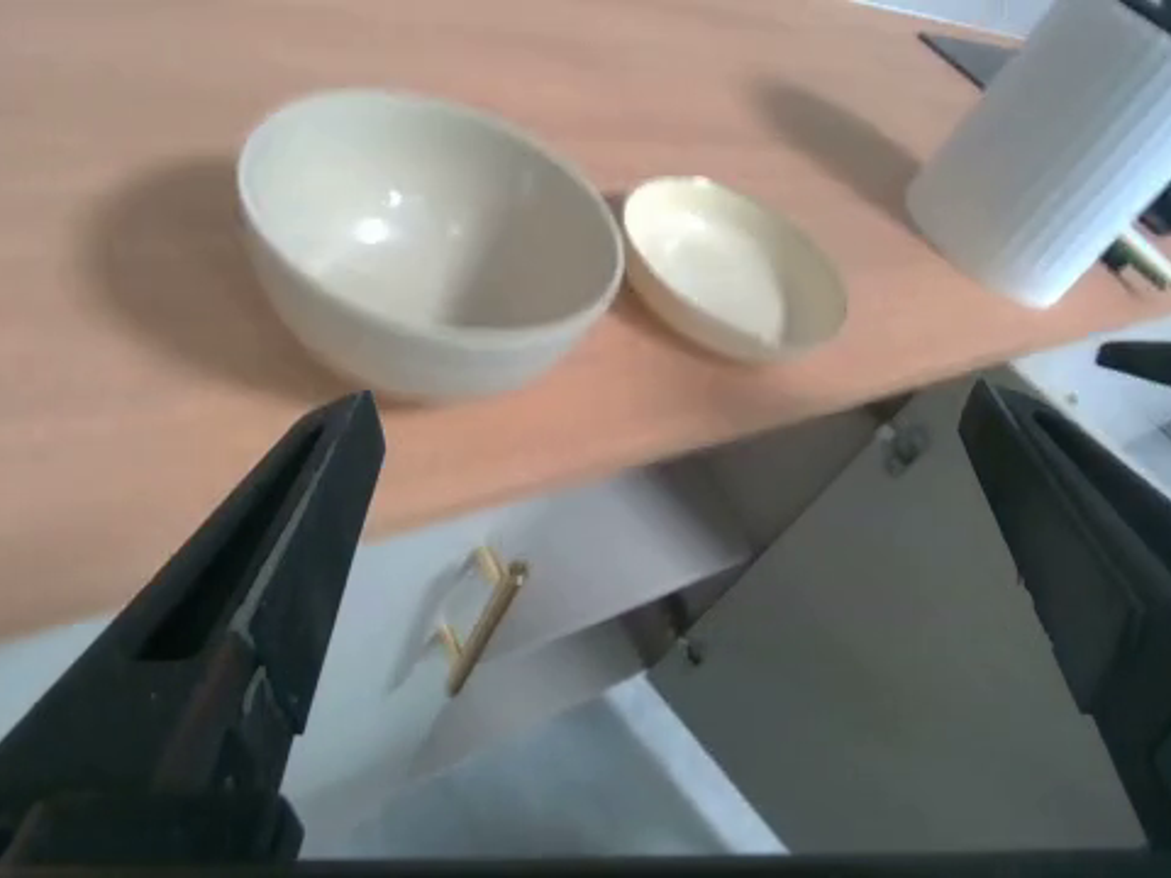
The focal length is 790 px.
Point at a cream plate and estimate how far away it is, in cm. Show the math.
Pixel: (735, 279)
Edge pixels: (622, 212), (834, 333)
Size in pixels = √((834 − 622)² + (333 − 212)²) = 244 px
True size ≈ 13.6 cm
Depth = focal length × true size / size in pixels = 790 × 13.6 / 244 = 44.0 cm
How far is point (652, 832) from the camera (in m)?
1.020
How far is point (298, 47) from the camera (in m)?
0.465
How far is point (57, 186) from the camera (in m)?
0.311
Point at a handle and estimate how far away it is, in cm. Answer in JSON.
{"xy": [503, 574], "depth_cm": 39.5}
